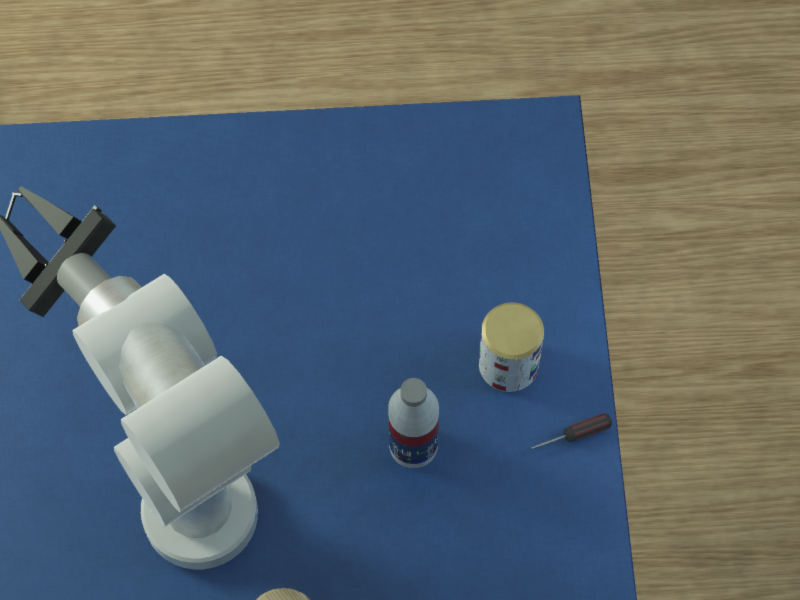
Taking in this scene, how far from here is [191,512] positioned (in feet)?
6.79

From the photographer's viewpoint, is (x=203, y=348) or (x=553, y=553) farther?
(x=553, y=553)

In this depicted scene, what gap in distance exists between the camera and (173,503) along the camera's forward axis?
1.75m

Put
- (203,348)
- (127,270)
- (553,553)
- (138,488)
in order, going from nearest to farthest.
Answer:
(203,348) < (138,488) < (553,553) < (127,270)

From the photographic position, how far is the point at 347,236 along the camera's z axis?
235.8 centimetres

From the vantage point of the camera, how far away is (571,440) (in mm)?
2226

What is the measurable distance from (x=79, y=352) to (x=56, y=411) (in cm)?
8.2

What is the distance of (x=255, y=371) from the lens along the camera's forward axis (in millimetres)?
2280

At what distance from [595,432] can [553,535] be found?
0.453 ft

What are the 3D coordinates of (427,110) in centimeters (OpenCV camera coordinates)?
(3.6, -25.1, 243.6)

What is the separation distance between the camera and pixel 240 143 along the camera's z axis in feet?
7.93

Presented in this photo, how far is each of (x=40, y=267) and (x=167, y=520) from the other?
12.23 inches

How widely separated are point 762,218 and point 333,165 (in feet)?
4.02

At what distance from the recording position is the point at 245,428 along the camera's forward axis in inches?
67.40

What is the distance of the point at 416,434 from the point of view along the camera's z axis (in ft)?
6.96

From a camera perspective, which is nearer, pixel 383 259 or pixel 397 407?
pixel 397 407

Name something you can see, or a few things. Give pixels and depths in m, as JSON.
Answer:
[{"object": "screwdriver", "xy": [583, 429], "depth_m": 2.225}]

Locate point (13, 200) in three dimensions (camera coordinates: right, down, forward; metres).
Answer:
(-0.437, -0.113, 2.084)
